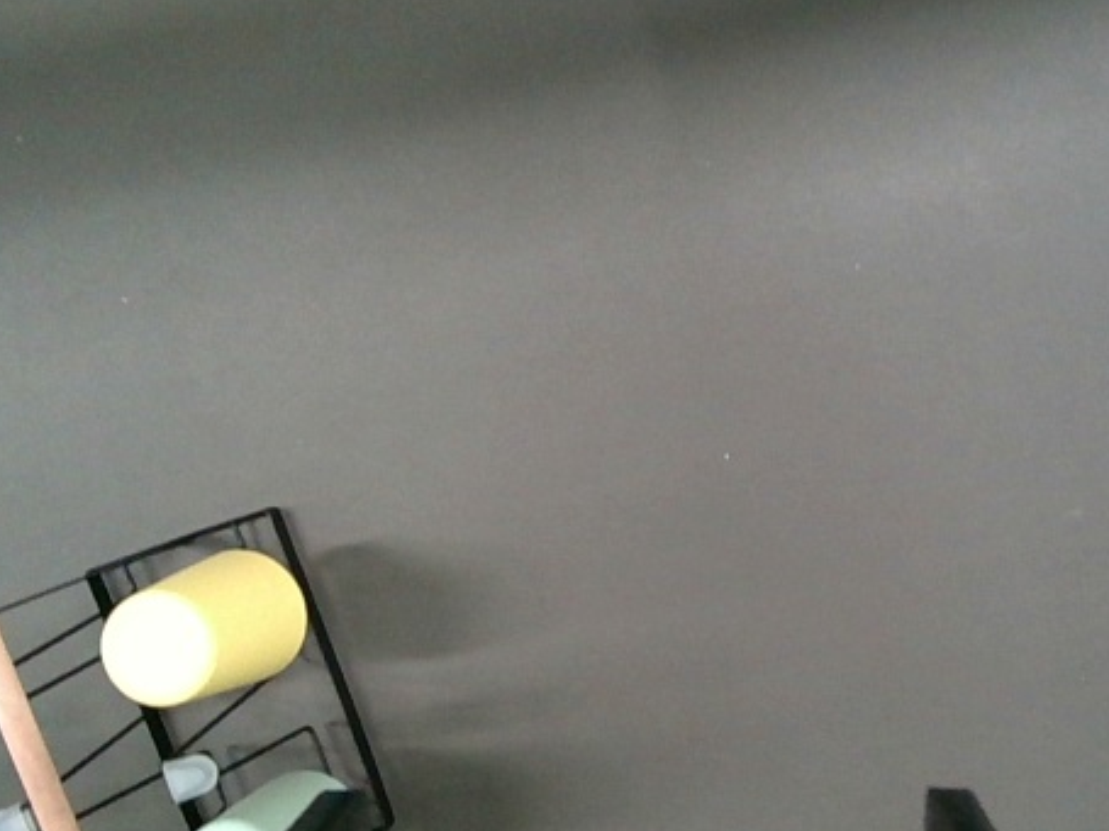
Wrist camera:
longest side of the yellow cup at (210, 632): 10.2 centimeters
the yellow cup at (210, 632) width across: 6.5 centimeters
estimated depth of the yellow cup at (210, 632): 46.2 centimeters
